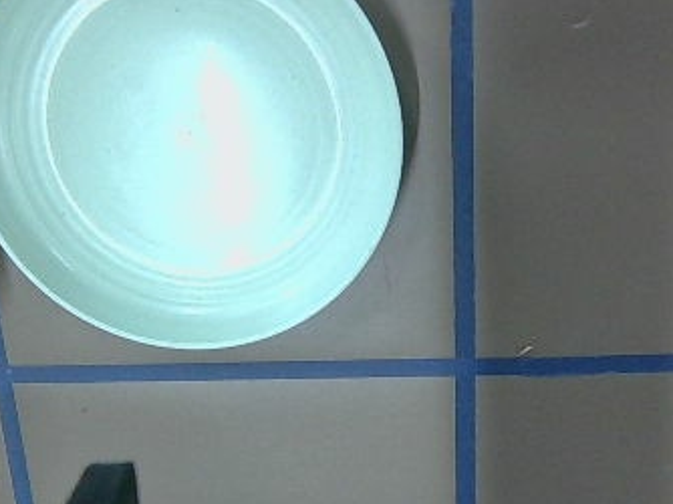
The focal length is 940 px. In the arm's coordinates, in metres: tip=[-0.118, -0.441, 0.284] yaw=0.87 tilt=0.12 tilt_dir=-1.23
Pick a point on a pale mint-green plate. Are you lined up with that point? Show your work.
Pale mint-green plate: at (182, 128)
Going straight down, the gripper lands at: (429, 144)
Offset right in the image ≈ -0.111 m
Offset up in the image ≈ 0.009 m
Image right, in the arm's axes = (cos(yaw), sin(yaw)) = (cos(0.87), sin(0.87)) = (0.645, 0.764)
Image up, in the arm's axes = (-sin(yaw), cos(yaw)) = (-0.764, 0.645)
Move = offset right · image right + offset up · image up = -0.111 · (0.645, 0.764) + 0.009 · (-0.764, 0.645) = (-0.078, -0.079) m
Goal = tip + move = (-0.118, -0.441) + (-0.078, -0.079) = (-0.196, -0.520) m
Length of the move = √((-0.078)² + (-0.079)²) = 0.111 m
Lined up (within 0.02 m)? 0.111 ≥ 0.02, so no
